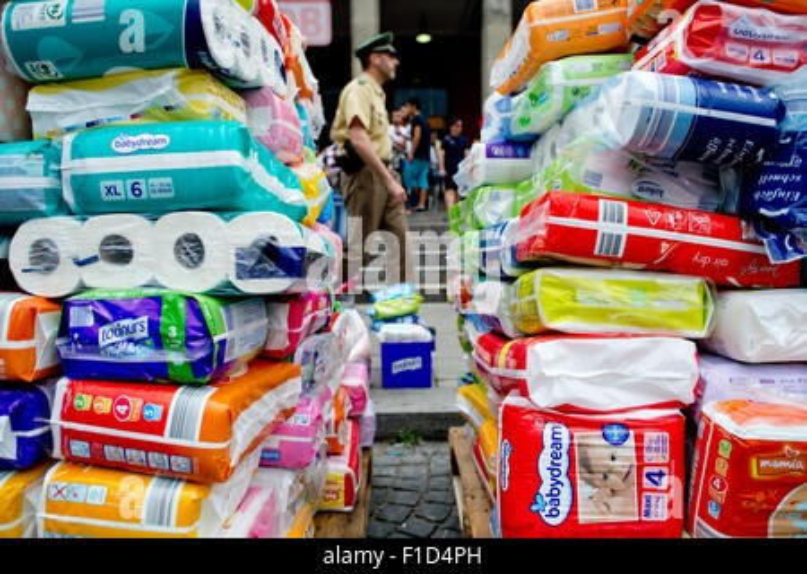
Estimate the actual length of the yellow diaper package at (131, 101). roughly 32.0 cm
How long is the red diaper package at (648, 239) from one end to the other? roughly 45.4 cm
Can you estimate how far the yellow diaper package at (131, 101) is from the red diaper package at (648, 239)? roughly 82.8 cm
